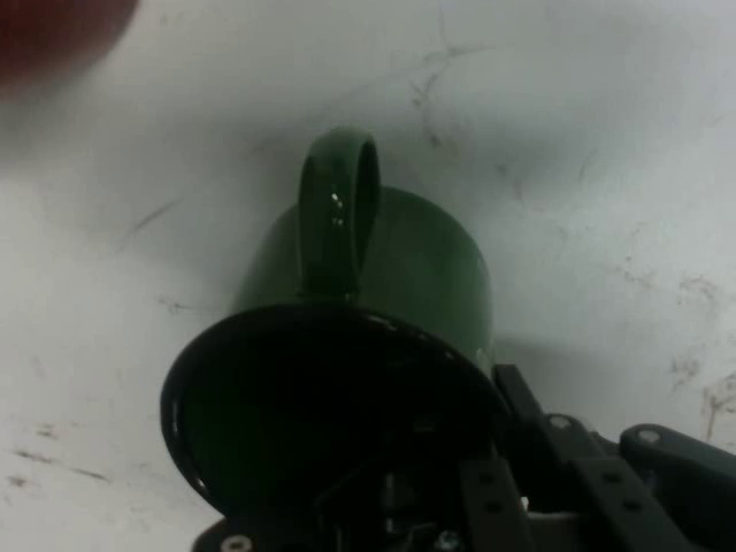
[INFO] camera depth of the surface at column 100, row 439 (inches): 13.2
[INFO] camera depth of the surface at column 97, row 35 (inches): 8.8
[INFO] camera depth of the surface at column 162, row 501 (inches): 13.7
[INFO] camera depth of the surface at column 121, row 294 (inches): 11.5
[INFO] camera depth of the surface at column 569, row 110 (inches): 8.6
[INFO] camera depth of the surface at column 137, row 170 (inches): 10.3
